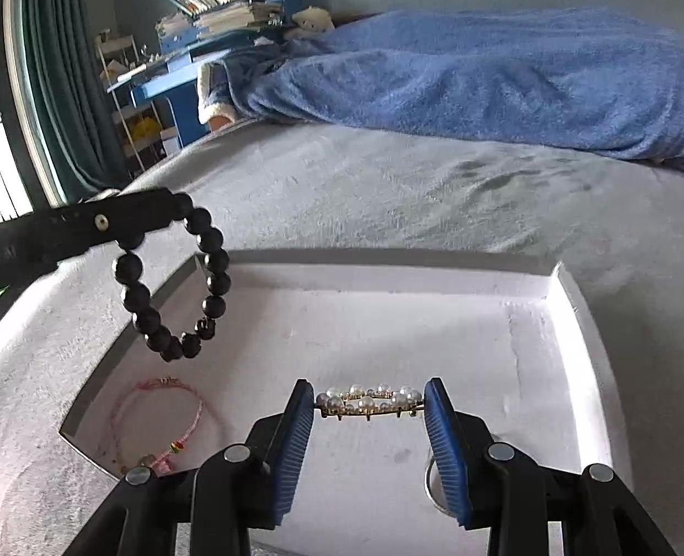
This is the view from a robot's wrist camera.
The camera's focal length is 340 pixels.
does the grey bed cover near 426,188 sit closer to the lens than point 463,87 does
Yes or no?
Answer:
Yes
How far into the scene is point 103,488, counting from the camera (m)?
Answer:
Approx. 0.143 m
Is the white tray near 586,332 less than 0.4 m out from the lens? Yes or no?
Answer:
Yes
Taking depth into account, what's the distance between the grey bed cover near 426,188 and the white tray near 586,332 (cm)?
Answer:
Approx. 27.1 cm
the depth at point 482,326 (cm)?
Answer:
Approx. 20.6 cm
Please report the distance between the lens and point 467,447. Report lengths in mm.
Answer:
Approx. 74 mm
